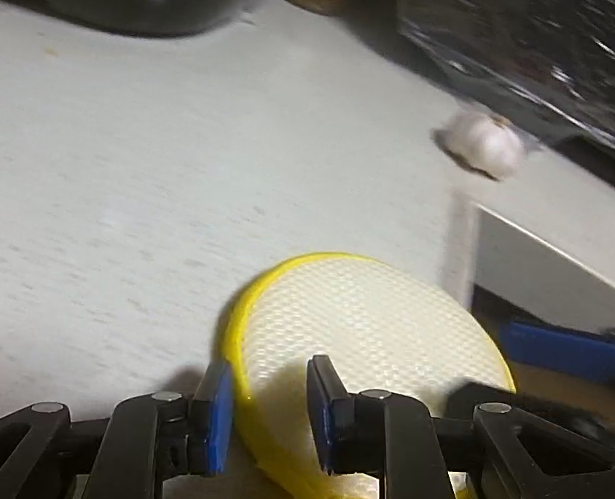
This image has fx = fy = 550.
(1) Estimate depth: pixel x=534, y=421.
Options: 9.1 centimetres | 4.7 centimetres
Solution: 9.1 centimetres
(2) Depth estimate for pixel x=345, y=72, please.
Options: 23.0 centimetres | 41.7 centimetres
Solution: 41.7 centimetres
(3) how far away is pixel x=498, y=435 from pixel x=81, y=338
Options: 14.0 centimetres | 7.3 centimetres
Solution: 14.0 centimetres
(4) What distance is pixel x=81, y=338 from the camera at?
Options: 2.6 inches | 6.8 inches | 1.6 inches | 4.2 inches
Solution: 6.8 inches
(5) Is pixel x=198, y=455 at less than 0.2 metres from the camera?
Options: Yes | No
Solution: Yes
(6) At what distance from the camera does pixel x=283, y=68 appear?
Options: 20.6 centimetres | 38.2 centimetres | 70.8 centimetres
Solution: 38.2 centimetres
